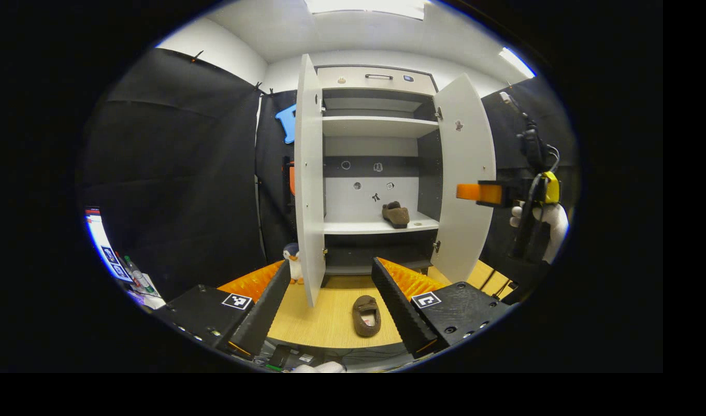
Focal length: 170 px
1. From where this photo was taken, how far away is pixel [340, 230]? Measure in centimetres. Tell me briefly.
Around 56.8 cm.
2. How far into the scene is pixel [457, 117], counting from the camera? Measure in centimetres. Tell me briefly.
Close to 37.5 cm.
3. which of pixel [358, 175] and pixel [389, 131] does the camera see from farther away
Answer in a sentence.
Pixel [358, 175] sits farther back.
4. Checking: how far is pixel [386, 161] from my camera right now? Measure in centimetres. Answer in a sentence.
I'd say 82.6 cm.
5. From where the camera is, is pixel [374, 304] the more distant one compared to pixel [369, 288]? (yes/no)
no
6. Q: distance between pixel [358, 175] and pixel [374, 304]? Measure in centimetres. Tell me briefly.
Just about 66.5 cm.
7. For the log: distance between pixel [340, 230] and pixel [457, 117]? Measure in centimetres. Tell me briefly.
About 60.6 cm, straight-line.
